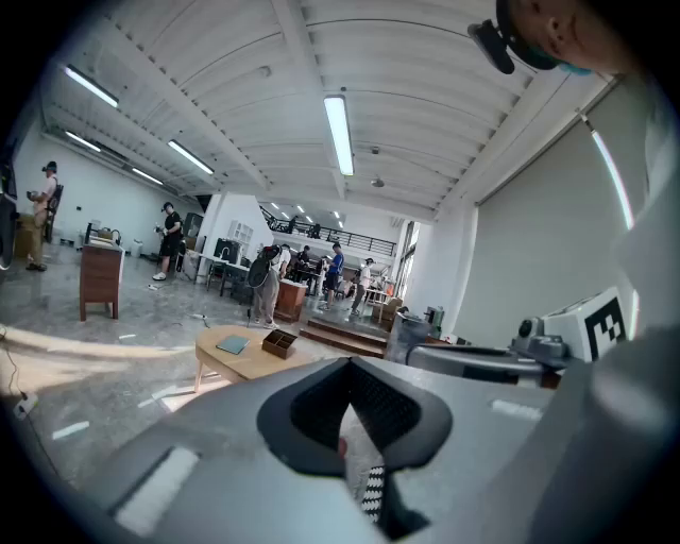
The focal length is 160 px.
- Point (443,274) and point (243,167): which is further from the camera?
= point (243,167)
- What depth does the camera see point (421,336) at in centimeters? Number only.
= 169
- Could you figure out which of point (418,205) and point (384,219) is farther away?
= point (384,219)
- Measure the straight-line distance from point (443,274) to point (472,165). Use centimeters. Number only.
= 149
